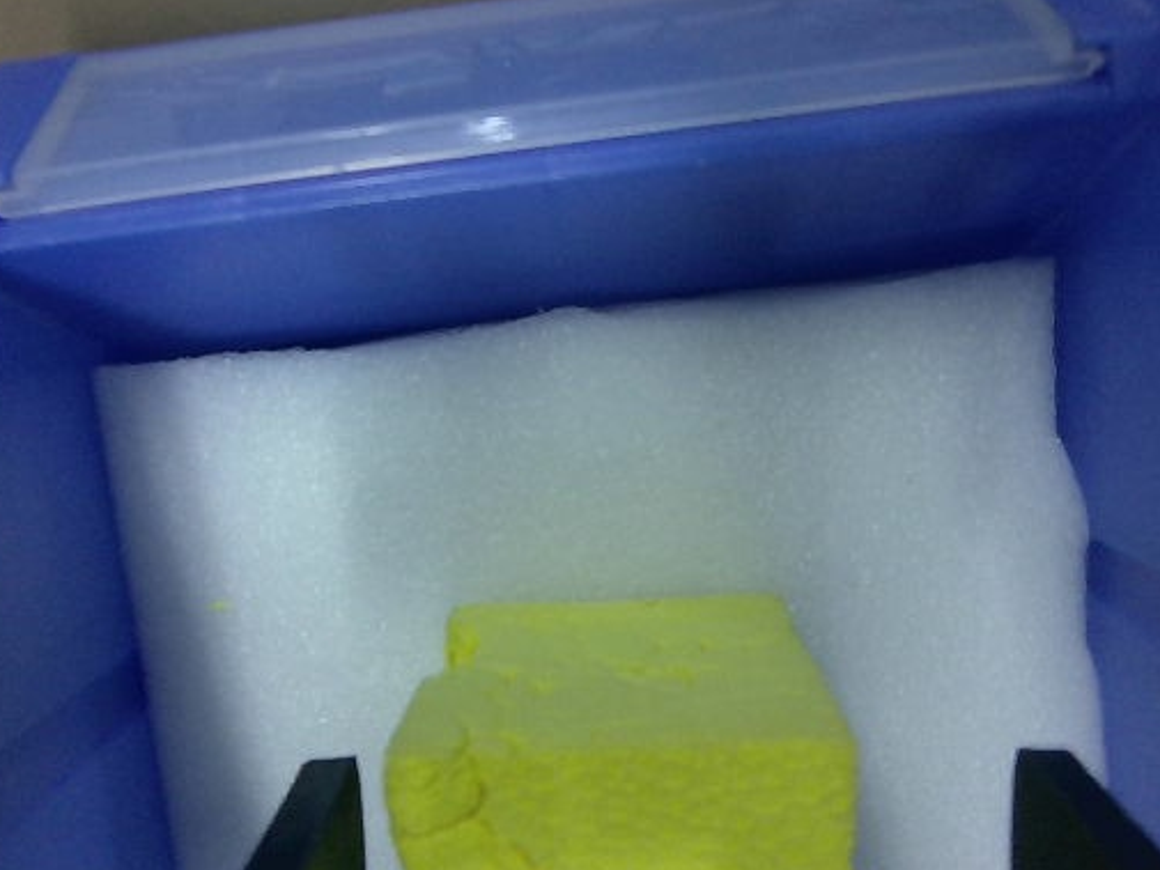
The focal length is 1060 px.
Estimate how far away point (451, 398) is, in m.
0.189
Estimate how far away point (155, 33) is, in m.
0.214
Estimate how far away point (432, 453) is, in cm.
19.0
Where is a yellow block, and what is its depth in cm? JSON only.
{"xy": [623, 774], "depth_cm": 14.1}
